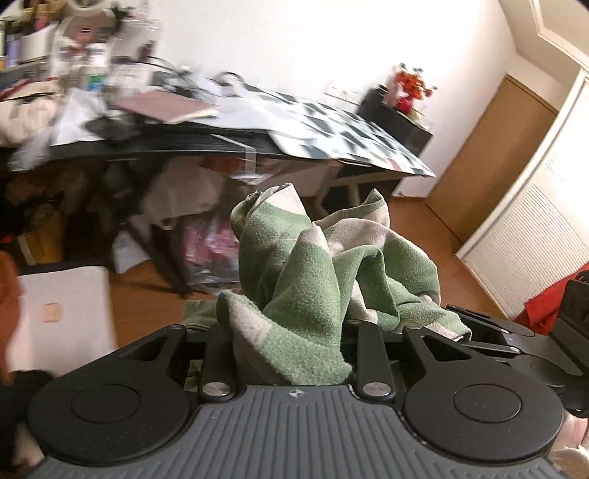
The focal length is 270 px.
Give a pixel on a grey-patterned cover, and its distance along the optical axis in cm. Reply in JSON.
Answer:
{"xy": [331, 121], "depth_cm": 108.0}

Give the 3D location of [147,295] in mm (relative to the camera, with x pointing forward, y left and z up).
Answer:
(1028, 632, -209)

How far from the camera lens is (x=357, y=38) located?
1.119 m

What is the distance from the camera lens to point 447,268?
2141 millimetres

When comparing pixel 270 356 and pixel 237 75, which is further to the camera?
pixel 237 75

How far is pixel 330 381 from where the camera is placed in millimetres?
67

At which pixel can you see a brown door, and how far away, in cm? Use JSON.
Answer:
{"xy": [489, 162], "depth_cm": 225.8}

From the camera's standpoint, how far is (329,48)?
1105 mm

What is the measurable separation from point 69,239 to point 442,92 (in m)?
2.576

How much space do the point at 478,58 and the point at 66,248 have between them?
3086mm

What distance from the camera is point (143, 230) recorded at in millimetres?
831

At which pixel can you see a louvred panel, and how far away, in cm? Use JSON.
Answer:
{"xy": [526, 251], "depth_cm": 176.0}

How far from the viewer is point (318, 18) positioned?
950 millimetres

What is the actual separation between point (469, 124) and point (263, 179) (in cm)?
262.5

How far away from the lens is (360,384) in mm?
60

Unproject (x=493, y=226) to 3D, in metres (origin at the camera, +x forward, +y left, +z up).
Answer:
(2.017, -1.773, 0.177)

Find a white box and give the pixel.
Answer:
(62, 313)

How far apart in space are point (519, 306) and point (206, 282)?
2500 millimetres

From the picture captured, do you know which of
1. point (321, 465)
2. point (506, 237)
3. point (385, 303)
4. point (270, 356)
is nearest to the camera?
point (321, 465)

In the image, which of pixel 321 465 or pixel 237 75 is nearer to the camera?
pixel 321 465

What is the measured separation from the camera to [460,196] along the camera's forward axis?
2.581 meters
